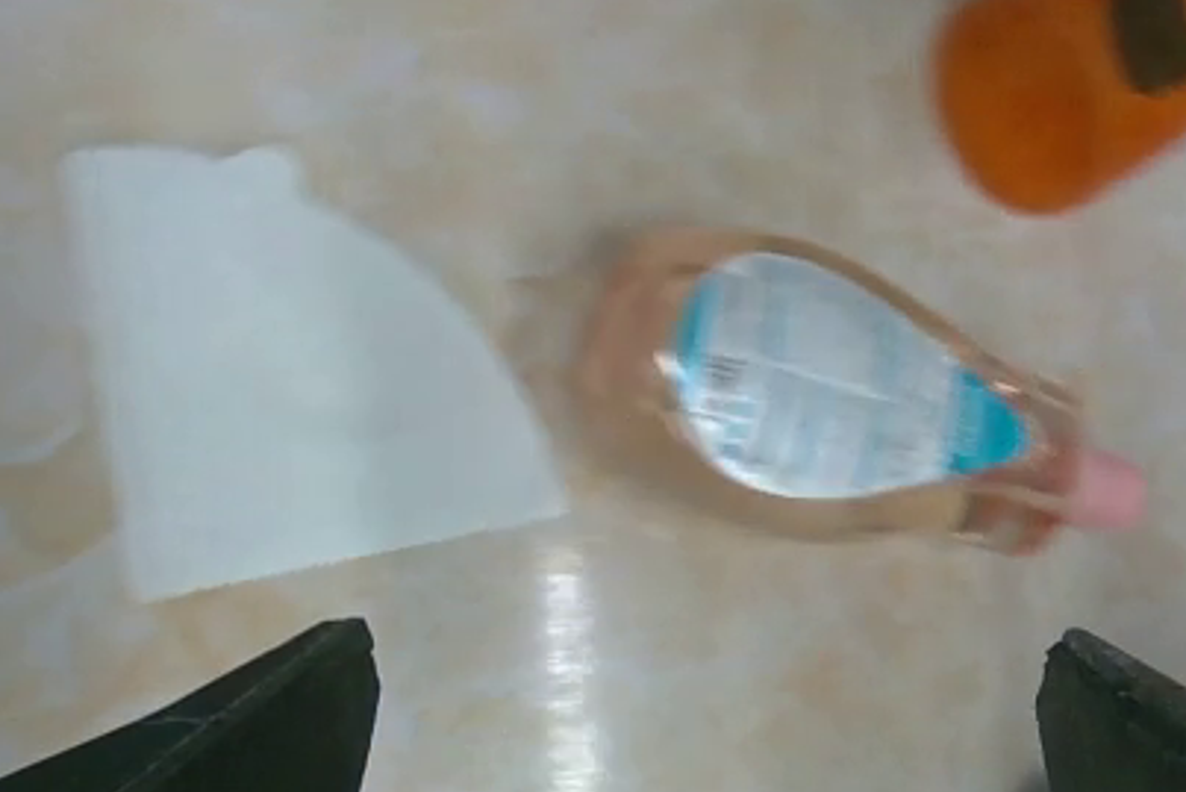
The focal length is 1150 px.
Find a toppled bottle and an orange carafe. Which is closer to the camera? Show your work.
Toppled bottle: at (766, 378), depth ≈ 32.2 cm
Orange carafe: at (1099, 54), depth ≈ 36.8 cm
Depths: 32.2 < 36.8
Closer to the camera: toppled bottle
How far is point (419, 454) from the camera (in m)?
0.326
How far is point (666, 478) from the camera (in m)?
0.330
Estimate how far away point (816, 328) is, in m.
0.331
